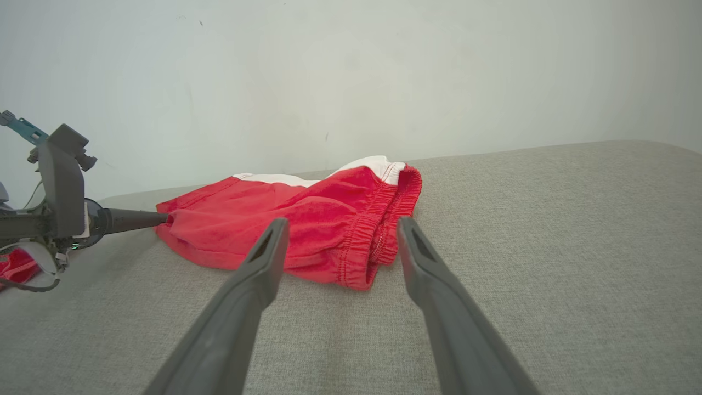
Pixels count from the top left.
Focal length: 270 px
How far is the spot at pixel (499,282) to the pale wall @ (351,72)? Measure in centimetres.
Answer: About 42.6 centimetres.
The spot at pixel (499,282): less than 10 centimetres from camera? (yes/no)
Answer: No.
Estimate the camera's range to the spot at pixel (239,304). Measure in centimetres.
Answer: About 7.0 centimetres.
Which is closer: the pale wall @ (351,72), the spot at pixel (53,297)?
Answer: The spot at pixel (53,297).
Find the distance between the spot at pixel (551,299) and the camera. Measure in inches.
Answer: About 6.6 inches.
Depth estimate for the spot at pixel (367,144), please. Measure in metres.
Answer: About 0.549 metres.
